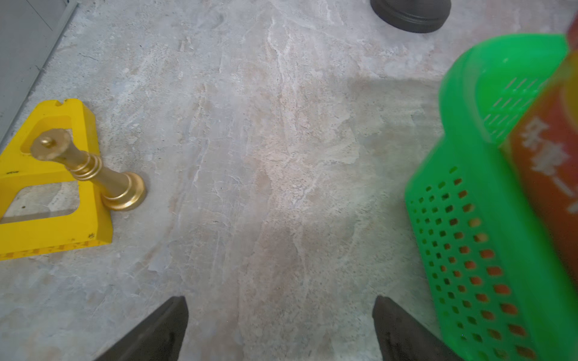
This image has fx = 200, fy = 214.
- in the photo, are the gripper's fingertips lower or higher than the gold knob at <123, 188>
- Lower
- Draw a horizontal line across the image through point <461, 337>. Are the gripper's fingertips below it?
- No
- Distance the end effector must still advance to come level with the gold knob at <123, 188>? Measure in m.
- Roughly 0.07 m
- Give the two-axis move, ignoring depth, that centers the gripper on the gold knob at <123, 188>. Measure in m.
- Left: 0.12 m and up: 0.02 m
